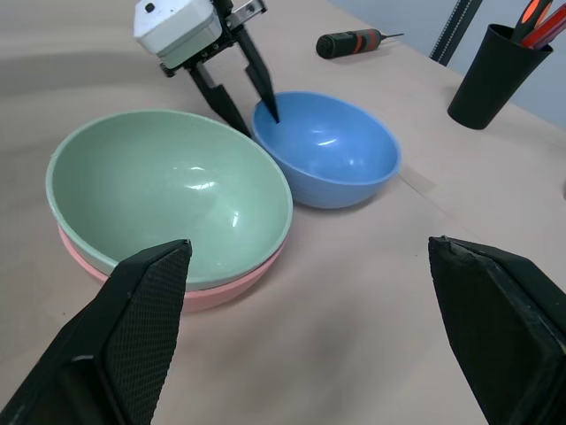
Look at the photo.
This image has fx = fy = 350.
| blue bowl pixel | [332, 150] |
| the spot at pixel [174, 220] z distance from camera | 0.26 m |
